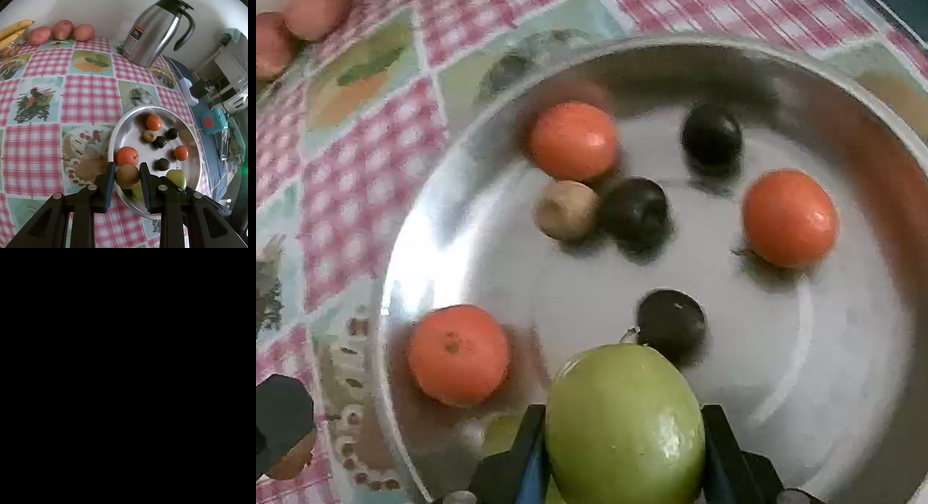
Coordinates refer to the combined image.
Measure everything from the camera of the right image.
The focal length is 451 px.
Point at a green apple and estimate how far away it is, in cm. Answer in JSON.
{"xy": [626, 444], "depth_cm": 9.1}
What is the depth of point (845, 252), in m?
0.16
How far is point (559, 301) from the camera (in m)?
0.19
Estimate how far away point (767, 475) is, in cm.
8.4
